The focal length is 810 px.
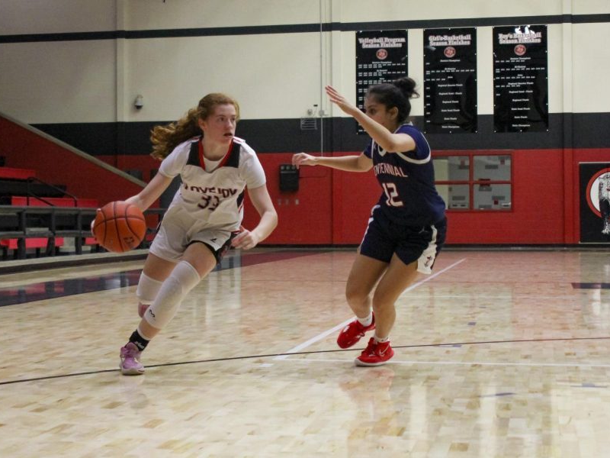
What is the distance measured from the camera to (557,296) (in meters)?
7.41

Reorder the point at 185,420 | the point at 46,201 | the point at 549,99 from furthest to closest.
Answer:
the point at 549,99, the point at 46,201, the point at 185,420

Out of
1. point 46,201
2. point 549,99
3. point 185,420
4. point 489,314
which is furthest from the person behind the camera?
point 549,99

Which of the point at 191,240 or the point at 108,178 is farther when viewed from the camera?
the point at 108,178

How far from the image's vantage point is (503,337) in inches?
195

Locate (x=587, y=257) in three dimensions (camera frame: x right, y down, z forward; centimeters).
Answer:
(471, 48, 1358)

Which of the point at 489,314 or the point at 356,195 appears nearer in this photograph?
the point at 489,314

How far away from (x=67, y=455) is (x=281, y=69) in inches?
598

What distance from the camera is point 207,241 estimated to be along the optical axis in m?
3.94

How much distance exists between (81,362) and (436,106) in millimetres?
13518

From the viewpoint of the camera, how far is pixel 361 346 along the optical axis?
4.69 meters

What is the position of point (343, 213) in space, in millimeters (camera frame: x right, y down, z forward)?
(807, -328, 17024)

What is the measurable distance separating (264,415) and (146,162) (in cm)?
1521

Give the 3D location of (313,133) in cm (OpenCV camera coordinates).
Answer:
(17, -202, 1714)

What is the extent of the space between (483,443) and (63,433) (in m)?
1.41

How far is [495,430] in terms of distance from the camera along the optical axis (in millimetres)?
2766

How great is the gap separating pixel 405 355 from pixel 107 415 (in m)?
1.86

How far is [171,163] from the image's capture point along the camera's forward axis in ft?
12.9

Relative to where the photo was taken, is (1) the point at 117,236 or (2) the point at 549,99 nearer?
(1) the point at 117,236

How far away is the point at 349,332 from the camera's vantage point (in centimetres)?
435

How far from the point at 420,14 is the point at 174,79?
5400 millimetres

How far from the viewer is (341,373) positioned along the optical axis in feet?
12.7

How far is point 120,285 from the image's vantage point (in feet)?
28.0
